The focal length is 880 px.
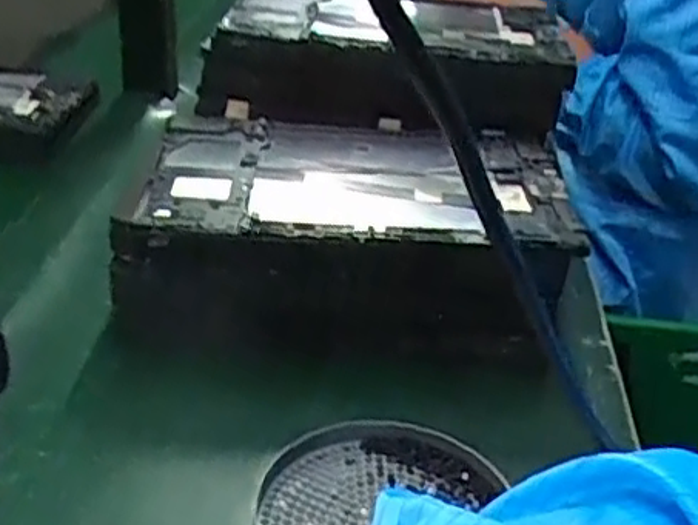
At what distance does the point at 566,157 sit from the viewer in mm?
811

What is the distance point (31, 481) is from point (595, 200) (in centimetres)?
59.9

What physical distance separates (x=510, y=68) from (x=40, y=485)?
1.177 ft

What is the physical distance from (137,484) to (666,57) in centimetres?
54.9

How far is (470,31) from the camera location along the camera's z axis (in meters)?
0.588

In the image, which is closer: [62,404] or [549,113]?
[62,404]

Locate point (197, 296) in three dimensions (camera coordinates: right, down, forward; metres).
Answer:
(-0.080, 0.018, 0.462)

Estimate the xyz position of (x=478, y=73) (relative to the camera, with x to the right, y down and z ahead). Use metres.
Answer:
(0.081, -0.119, 0.554)

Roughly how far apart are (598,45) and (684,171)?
136mm

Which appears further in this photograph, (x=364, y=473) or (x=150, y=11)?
(x=150, y=11)

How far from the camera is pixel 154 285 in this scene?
18.14 inches

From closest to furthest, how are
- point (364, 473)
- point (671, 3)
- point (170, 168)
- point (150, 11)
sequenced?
1. point (364, 473)
2. point (170, 168)
3. point (671, 3)
4. point (150, 11)

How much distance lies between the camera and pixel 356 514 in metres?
0.382

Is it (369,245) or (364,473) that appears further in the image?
(369,245)

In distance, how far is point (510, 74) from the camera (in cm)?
54.5

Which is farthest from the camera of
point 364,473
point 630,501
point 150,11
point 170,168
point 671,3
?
point 150,11

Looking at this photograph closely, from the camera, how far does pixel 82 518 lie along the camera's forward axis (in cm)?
38.6

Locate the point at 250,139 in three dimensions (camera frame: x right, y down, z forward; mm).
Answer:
(-59, -74, 530)

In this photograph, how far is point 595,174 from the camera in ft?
2.666

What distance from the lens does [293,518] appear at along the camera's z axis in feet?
1.235

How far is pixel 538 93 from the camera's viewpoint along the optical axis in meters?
0.552

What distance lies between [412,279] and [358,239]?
38 millimetres
